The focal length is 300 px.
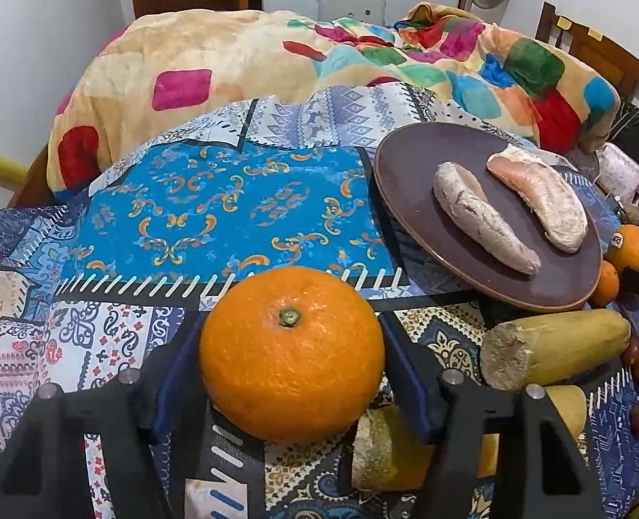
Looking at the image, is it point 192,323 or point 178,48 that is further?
point 178,48

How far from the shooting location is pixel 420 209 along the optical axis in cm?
18.2

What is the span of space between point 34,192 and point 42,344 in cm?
41.1

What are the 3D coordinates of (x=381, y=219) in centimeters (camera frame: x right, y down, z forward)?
(3.9, -2.4, 18.7)

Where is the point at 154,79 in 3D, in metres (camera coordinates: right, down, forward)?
(-0.252, -0.280, 0.359)

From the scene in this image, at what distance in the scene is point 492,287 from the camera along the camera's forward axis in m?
0.14

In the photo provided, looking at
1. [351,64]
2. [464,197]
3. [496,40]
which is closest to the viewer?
[464,197]

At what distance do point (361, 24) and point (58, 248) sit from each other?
1.01 meters

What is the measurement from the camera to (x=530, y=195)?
0.625 ft

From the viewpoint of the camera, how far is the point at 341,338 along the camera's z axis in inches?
3.47

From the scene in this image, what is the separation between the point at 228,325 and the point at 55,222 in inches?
16.78

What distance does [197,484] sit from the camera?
0.09 m

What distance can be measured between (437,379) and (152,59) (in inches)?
22.44

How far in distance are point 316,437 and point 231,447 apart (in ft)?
0.15

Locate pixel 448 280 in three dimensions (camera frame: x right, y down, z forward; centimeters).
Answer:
(7.3, 1.3, 16.1)

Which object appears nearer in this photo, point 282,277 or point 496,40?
point 282,277

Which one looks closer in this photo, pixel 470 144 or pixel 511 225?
pixel 511 225

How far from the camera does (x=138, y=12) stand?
1.44 m

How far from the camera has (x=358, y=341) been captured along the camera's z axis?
0.296 ft

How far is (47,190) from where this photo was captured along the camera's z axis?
360 millimetres

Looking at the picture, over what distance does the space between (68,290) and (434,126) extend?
310mm

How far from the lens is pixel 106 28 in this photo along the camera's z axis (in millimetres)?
1227

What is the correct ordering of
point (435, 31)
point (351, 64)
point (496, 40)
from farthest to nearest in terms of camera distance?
point (435, 31)
point (496, 40)
point (351, 64)
